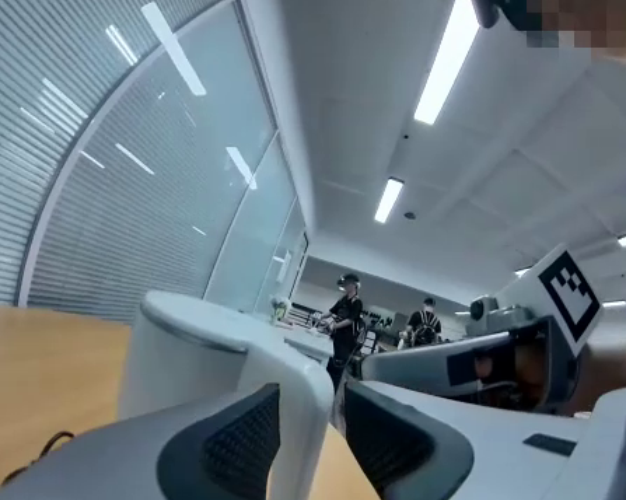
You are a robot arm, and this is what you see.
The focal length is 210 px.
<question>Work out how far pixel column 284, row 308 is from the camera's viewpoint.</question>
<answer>1.67 metres.</answer>
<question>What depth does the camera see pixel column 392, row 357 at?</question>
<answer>0.12 metres.</answer>
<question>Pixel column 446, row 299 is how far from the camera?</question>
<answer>4.07 metres.</answer>
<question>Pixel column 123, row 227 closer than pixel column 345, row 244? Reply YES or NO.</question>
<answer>YES.</answer>
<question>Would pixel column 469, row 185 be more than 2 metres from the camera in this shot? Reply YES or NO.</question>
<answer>YES.</answer>
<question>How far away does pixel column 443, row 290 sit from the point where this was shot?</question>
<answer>4.10 metres.</answer>
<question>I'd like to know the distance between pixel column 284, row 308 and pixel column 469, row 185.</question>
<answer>3.37 metres.</answer>
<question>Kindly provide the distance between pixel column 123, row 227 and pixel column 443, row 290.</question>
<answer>5.03 metres.</answer>
